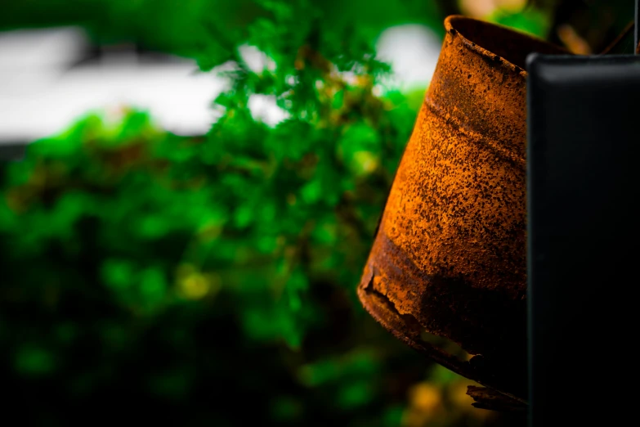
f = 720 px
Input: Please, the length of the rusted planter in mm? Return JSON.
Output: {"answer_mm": 270}
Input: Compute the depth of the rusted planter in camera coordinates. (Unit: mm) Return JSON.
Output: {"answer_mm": 565}
